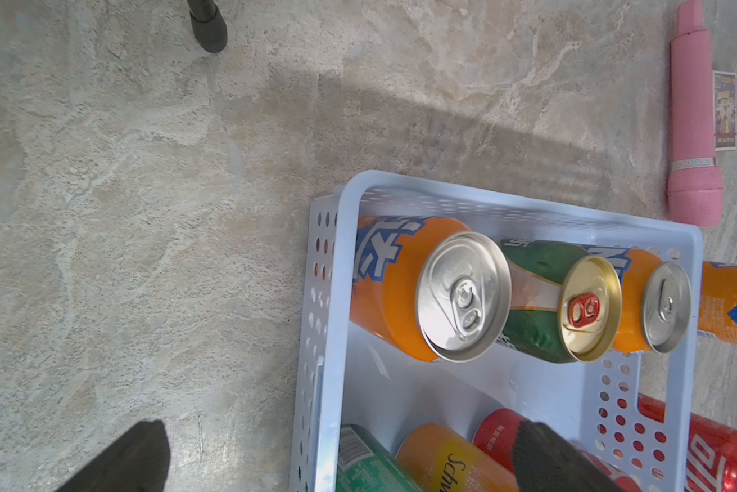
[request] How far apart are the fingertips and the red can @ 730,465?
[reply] 408 millimeters.
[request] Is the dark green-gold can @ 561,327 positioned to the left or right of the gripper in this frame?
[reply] Right.
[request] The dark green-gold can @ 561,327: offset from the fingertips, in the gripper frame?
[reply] Right: 113 millimeters, then down: 45 millimeters, then forward: 87 millimeters.
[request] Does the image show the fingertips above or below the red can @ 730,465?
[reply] Above.
